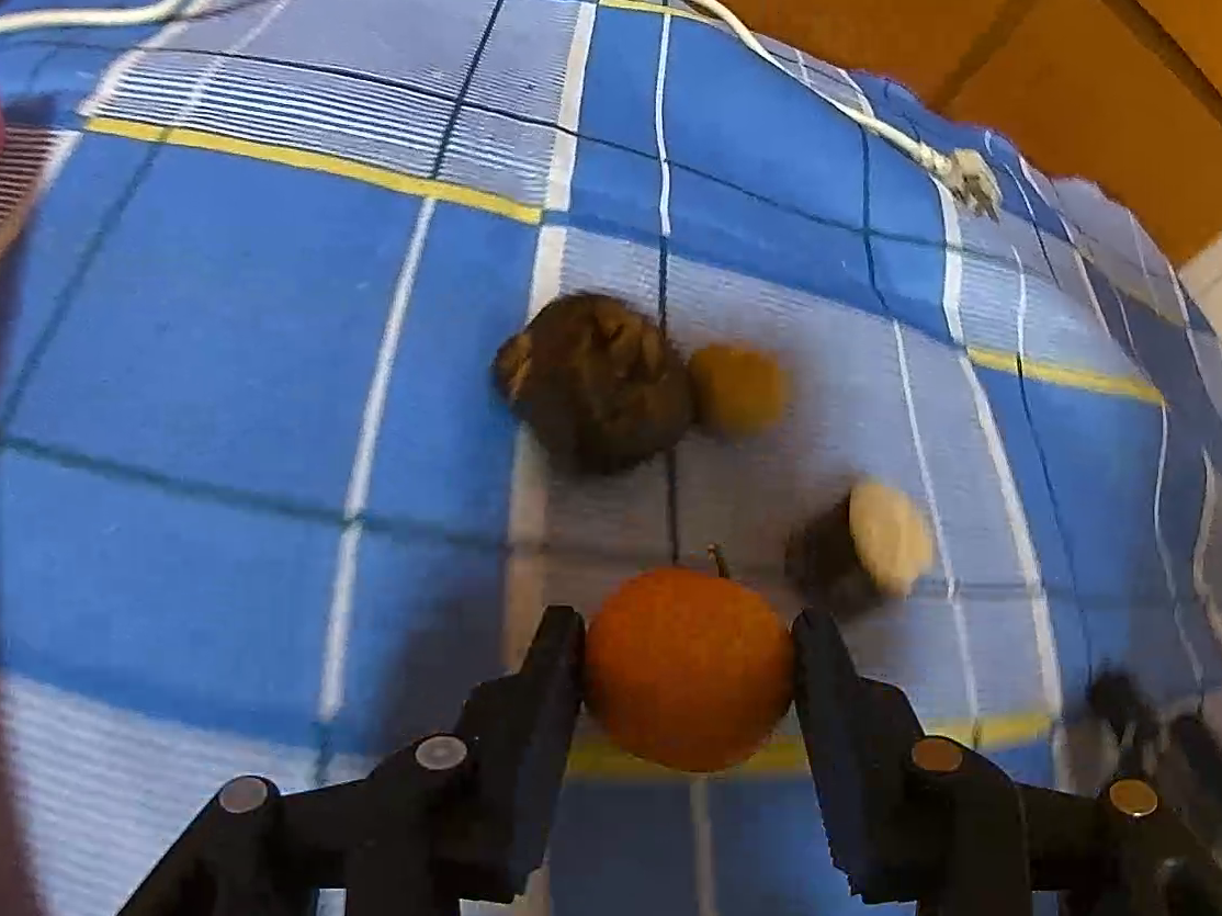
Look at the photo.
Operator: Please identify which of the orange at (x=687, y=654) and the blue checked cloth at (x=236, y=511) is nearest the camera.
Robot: orange
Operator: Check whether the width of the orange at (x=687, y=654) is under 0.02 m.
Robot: nope
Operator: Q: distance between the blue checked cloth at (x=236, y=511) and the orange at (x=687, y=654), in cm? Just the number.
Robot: 10.1
